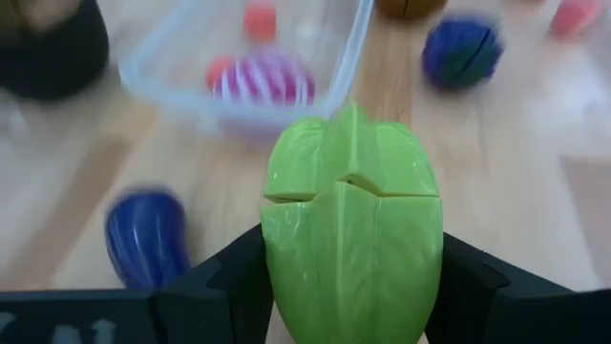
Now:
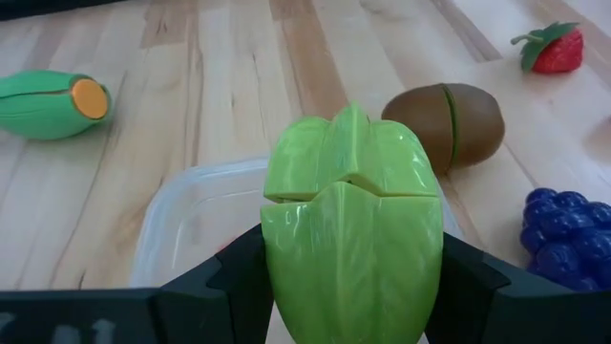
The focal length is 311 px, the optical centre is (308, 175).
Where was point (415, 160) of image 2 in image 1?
moved
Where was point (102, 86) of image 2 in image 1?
out of view
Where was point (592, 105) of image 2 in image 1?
[541, 18]
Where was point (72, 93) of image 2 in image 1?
out of view
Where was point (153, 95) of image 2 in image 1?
out of view
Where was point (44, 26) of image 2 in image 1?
out of view
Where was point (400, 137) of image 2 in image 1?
moved
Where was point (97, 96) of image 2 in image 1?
out of view
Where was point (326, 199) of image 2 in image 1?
moved
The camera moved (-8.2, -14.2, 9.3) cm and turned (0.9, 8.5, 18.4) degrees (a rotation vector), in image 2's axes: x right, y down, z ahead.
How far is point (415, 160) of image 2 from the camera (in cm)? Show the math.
Same point in image 1: it moved, so can't triangulate
Depth ≈ 8.7 cm
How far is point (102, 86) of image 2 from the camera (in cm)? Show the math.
Same point in image 1: out of view, so can't triangulate
Depth ≈ 22.7 cm
